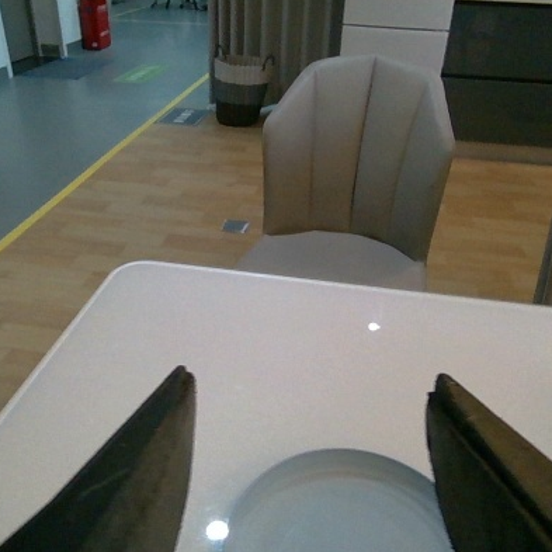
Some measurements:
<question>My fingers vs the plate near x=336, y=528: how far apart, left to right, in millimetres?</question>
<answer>Right 55mm.</answer>
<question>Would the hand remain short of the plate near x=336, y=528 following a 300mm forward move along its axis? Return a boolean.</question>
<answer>False</answer>
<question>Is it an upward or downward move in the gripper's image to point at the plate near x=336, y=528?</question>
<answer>Down.</answer>
